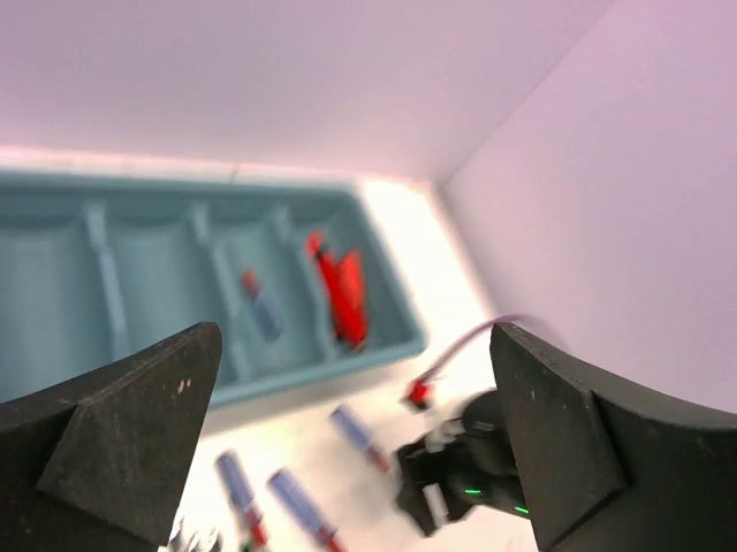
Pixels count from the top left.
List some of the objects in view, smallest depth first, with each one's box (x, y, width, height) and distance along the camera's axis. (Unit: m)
- red connector: [404, 378, 28, 34], 0.473 m
- gray plastic organizer tray: [0, 171, 425, 236], 0.474 m

